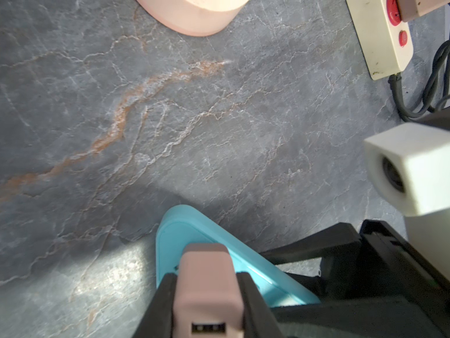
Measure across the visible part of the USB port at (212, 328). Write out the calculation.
Actual size: about 1.2 cm
Edge pixels: (191, 328), (225, 328)
Size in the image = 225 - 191 = 34 px
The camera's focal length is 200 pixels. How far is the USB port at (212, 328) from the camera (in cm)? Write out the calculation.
Distance from the camera = focal length * actual size / size in the image = 200 * 1.2 / 34 = 7.1 cm
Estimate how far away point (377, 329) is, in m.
0.079
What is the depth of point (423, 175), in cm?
7.1
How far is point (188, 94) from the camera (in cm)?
14.5
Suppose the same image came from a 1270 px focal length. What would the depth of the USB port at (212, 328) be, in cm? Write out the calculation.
Distance from the camera = focal length * actual size / size in the image = 1270 * 1.2 / 34 = 44.8 cm
